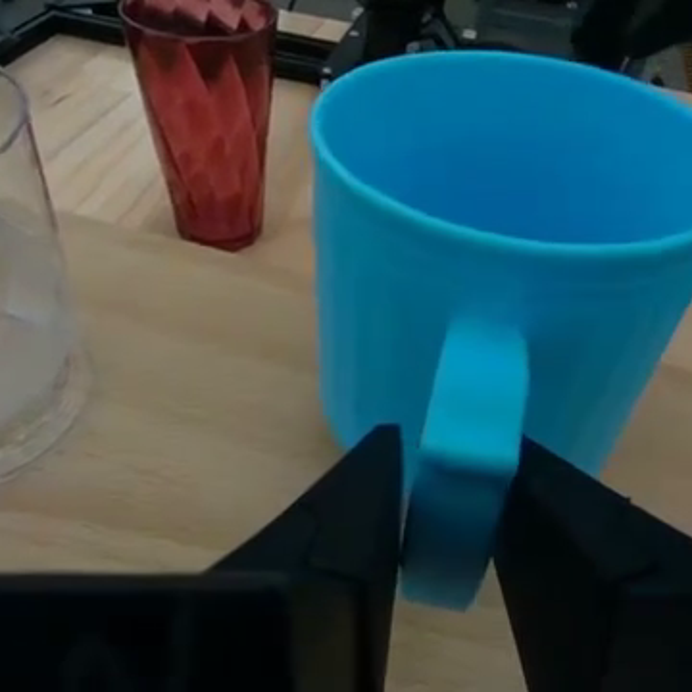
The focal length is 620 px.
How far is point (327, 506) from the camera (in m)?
0.07
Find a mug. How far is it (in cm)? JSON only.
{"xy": [539, 252], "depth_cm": 9.4}
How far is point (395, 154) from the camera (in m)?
0.16
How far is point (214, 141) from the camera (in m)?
0.39
